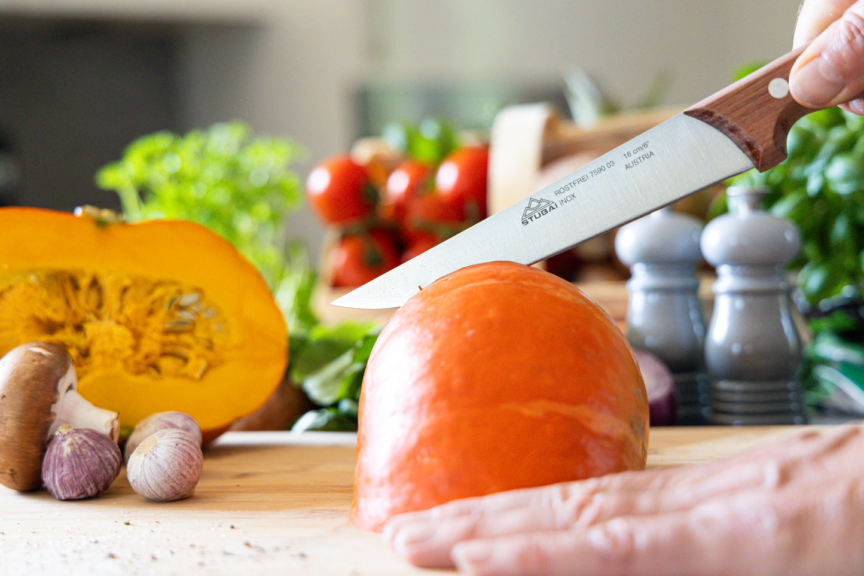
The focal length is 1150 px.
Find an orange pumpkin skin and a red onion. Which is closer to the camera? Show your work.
Orange pumpkin skin: pixel (493, 395), depth ~ 43.2 cm
Red onion: pixel (658, 388), depth ~ 59.2 cm
Depths: 43.2 < 59.2
Closer: orange pumpkin skin
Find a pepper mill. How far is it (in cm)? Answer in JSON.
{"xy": [753, 316], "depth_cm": 59.6}
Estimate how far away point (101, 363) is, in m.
0.550
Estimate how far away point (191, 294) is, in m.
0.562
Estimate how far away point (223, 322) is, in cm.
56.2
